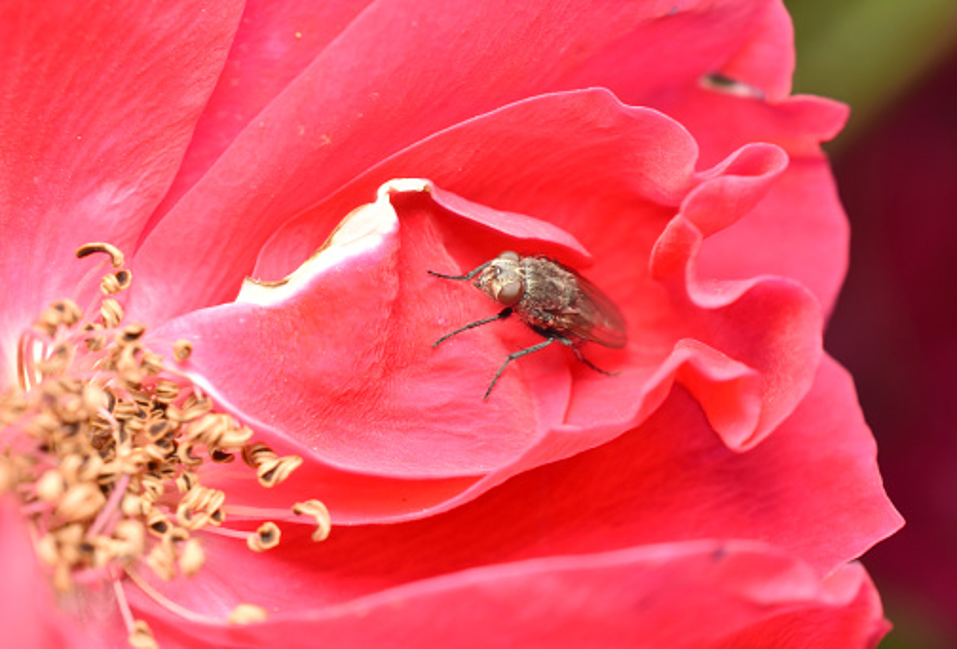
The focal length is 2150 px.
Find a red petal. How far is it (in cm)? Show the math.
Position in the image: (604, 511)
Edges: (171, 585), (872, 460)
Apparent size = √((872 − 171)² + (585 − 460)²) = 712 px
True size ≈ 3.4 cm
Distance = focal length × true size ÷ apparent size = 2150 × 3.4 ÷ 712 = 10.3 cm
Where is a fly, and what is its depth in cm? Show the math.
Position in the image: (545, 306)
Edges: (430, 272), (625, 334)
Apparent size = √((625 − 430)² + (334 − 272)²) = 205 px
True size ≈ 1.0 cm
Distance = focal length × true size ÷ apparent size = 2150 × 1.0 ÷ 205 = 10.5 cm
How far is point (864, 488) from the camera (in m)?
0.104
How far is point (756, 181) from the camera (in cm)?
9.8
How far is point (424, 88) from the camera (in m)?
0.099
